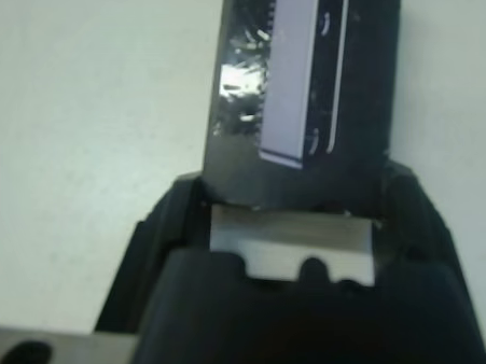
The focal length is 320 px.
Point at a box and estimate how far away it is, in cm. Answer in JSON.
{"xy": [305, 78], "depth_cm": 9.8}
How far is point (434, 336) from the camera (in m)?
0.048
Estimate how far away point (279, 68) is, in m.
0.099
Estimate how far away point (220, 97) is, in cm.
10.0
